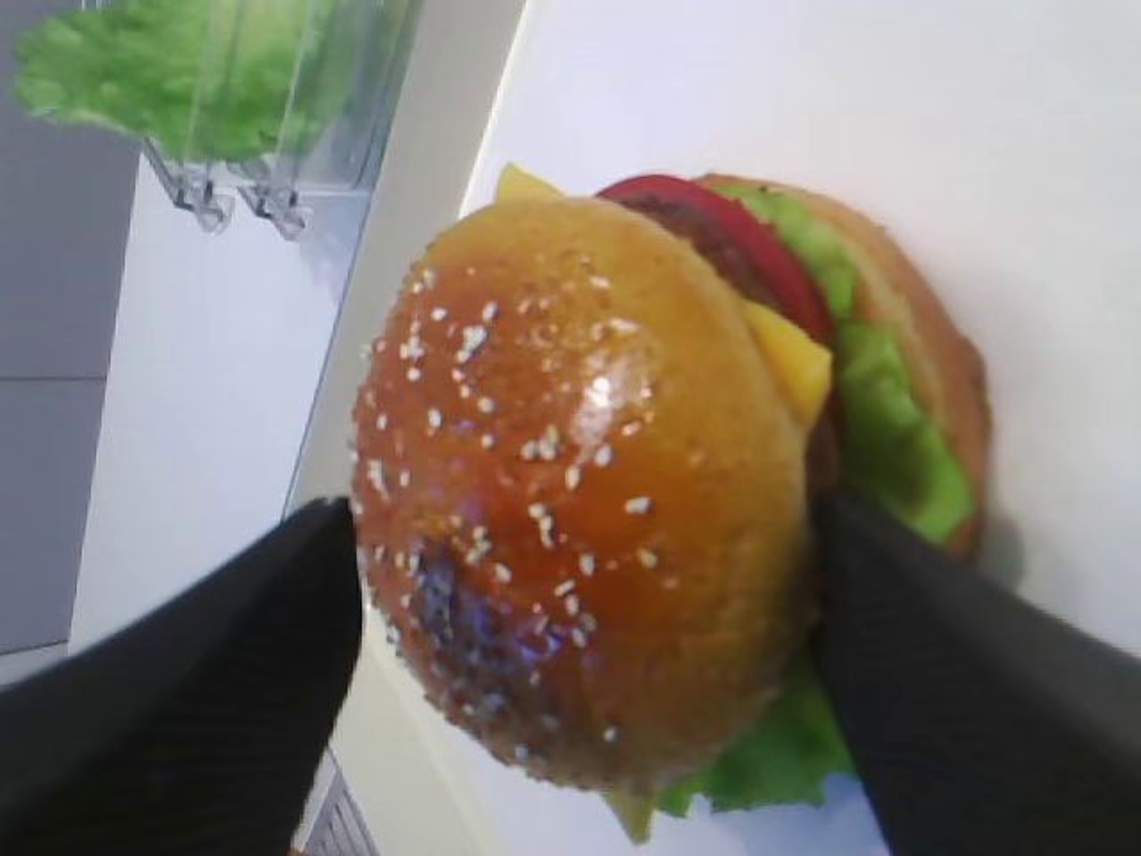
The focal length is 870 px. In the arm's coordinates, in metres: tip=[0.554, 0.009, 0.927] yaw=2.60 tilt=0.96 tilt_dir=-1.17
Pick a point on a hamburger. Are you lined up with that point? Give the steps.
Hamburger: pixel (535, 464)
Going straight down, the gripper lands at: (580, 589)
Offset right in the picture ≈ 0.016 m (as if seen from straight overhead; perspective puts the point's pixel left of the landing spot)
Offset up in the picture ≈ 0.016 m
Picture right, in the arm's axes = (cos(yaw), sin(yaw)) = (cos(2.60), sin(2.60)) = (-0.857, 0.516)
Picture up, in the arm's axes = (-sin(yaw), cos(yaw)) = (-0.516, -0.857)
Move = offset right · picture right + offset up · picture up = 0.016 · (-0.857, 0.516) + 0.016 · (-0.516, -0.857) = (-0.022, -0.005) m
Goal = tip + move = (0.554, 0.009) + (-0.022, -0.005) = (0.532, 0.004) m
Distance to move = √((-0.022)² + (-0.005)²) = 0.023 m
Lined up (within 0.02 m)? 0.023 ≥ 0.02, so no
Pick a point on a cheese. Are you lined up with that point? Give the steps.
Cheese: pixel (794, 357)
Going straight down, the gripper lands at: (580, 589)
Offset right in the picture ≈ 0.029 m
Offset up in the picture ≈ 0.029 m
Picture right, in the arm's axes = (cos(yaw), sin(yaw)) = (cos(2.60), sin(2.60)) = (-0.857, 0.516)
Picture up, in the arm's axes = (-sin(yaw), cos(yaw)) = (-0.516, -0.857)
Move = offset right · picture right + offset up · picture up = 0.029 · (-0.857, 0.516) + 0.029 · (-0.516, -0.857) = (-0.040, -0.010) m
Goal = tip + move = (0.554, 0.009) + (-0.040, -0.010) = (0.514, -0.001) m
Distance to move = √((-0.040)² + (-0.010)²) = 0.041 m
Lined up (within 0.02 m)? 0.041 ≥ 0.02, so no
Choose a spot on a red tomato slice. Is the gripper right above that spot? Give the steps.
Red tomato slice: pixel (737, 223)
Going straight down, the gripper lands at: (580, 589)
Offset right in the picture ≈ 0.009 m
Offset up in the picture ≈ 0.055 m
Picture right, in the arm's axes = (cos(yaw), sin(yaw)) = (cos(2.60), sin(2.60)) = (-0.857, 0.516)
Picture up, in the arm's axes = (-sin(yaw), cos(yaw)) = (-0.516, -0.857)
Move = offset right · picture right + offset up · picture up = 0.009 · (-0.857, 0.516) + 0.055 · (-0.516, -0.857) = (-0.036, -0.042) m
Goal = tip + move = (0.554, 0.009) + (-0.036, -0.042) = (0.518, -0.033) m
Distance to move = √((-0.036)² + (-0.042)²) = 0.055 m
Lined up (within 0.02 m)? 0.055 ≥ 0.02, so no
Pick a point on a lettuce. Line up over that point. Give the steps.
Lettuce: pixel (892, 446)
Going straight down, the gripper lands at: (580, 589)
Offset right in the picture ≈ 0.025 m
Offset up in the picture ≈ 0.019 m
Picture right, in the arm's axes = (cos(yaw), sin(yaw)) = (cos(2.60), sin(2.60)) = (-0.857, 0.516)
Picture up, in the arm's axes = (-sin(yaw), cos(yaw)) = (-0.516, -0.857)
Move = offset right · picture right + offset up · picture up = 0.025 · (-0.857, 0.516) + 0.019 · (-0.516, -0.857) = (-0.031, -0.003) m
Goal = tip + move = (0.554, 0.009) + (-0.031, -0.003) = (0.523, 0.006) m
Distance to move = √((-0.031)² + (-0.003)²) = 0.031 m
Lined up to begin with (within 0.02 m)? 0.031 ≥ 0.02, so no
